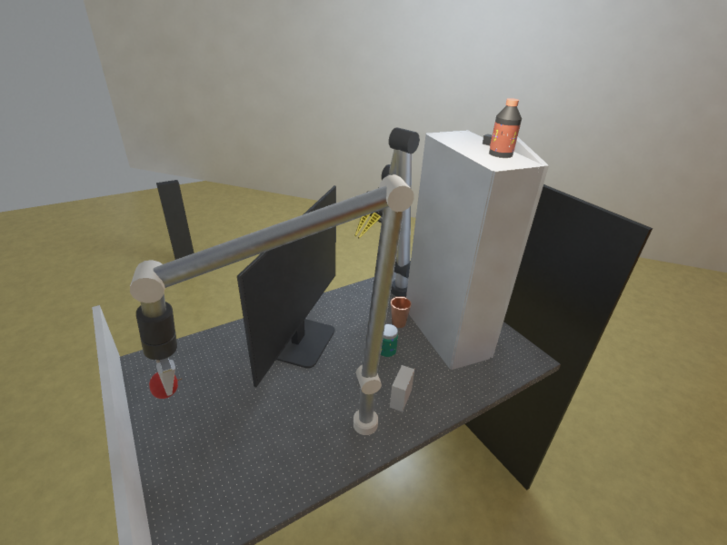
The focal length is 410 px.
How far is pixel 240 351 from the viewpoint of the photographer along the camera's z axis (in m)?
1.41

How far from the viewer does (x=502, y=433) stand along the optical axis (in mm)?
2045

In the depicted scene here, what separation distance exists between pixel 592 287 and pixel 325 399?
979mm

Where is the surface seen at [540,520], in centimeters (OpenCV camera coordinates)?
(80.6, 113.0, 188.5)

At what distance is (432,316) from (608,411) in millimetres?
1684

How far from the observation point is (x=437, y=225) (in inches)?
50.77

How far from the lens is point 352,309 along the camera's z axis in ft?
5.32

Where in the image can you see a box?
[402, 388]

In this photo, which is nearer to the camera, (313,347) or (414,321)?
(313,347)

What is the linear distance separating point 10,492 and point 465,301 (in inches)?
88.02

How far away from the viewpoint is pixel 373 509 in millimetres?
1896

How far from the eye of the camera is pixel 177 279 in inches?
28.53

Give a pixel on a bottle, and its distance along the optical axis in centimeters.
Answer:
[505,131], 105.1 centimeters

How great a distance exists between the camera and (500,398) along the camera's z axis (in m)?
1.28

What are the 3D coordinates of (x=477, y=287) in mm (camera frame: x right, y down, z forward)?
(331, 44, 1200)

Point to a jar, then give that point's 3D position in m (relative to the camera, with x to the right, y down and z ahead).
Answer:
(389,341), at (0.085, 0.226, 1.363)

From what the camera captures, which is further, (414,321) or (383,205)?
(414,321)

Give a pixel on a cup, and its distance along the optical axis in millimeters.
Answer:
(400, 314), 1493 millimeters

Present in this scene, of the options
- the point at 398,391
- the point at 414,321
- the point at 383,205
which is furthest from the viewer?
the point at 414,321

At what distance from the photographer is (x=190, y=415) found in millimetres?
1184

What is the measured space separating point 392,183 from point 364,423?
0.69m
